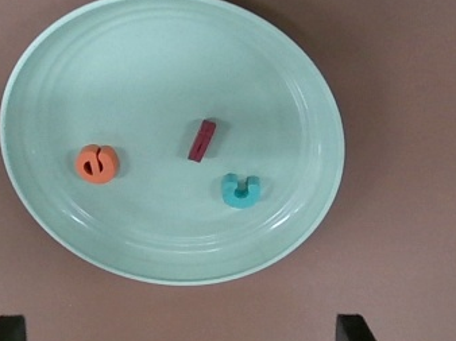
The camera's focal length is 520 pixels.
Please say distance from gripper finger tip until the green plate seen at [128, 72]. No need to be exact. approx 0.17 metres
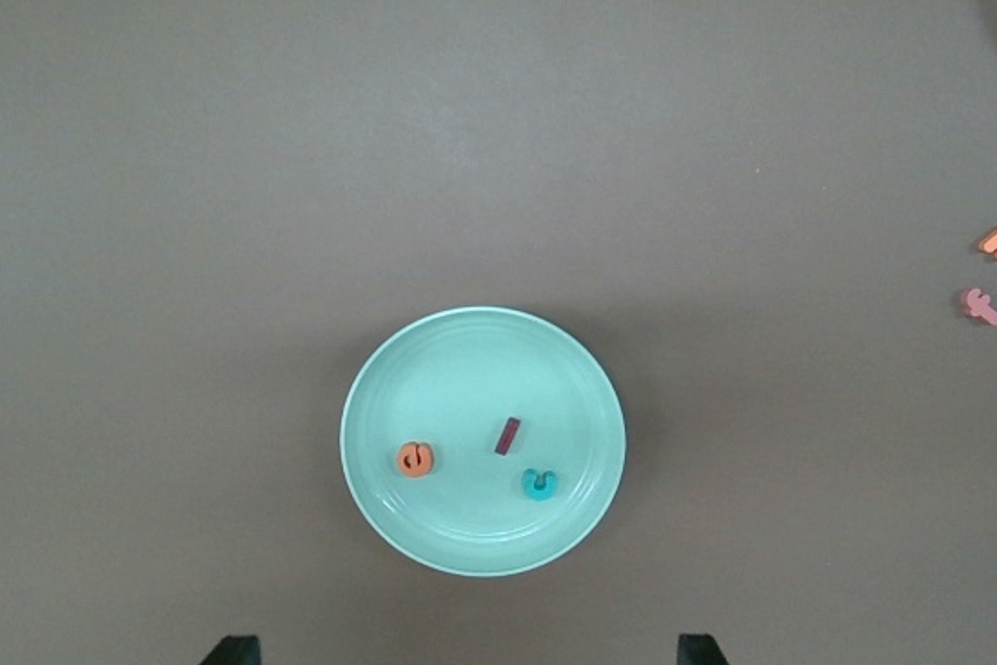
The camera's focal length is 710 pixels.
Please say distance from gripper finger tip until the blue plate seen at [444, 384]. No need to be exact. approx 0.34 metres
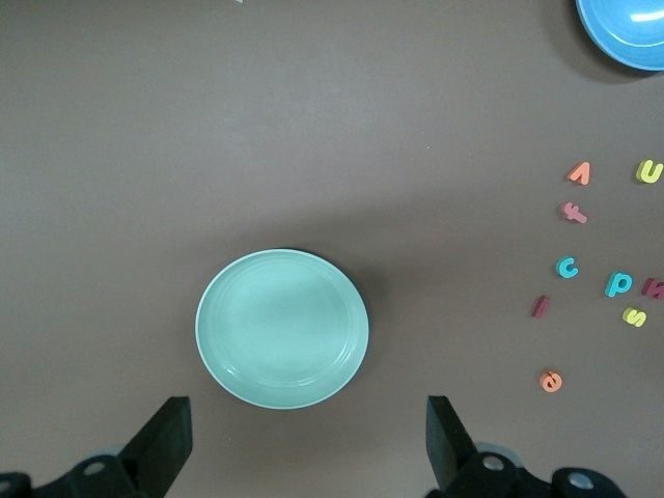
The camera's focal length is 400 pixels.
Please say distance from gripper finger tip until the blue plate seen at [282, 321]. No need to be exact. approx 0.32 metres
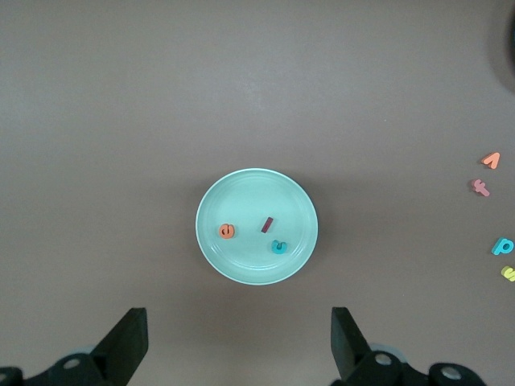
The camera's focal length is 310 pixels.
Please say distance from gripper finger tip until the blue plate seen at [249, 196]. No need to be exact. approx 0.35 metres
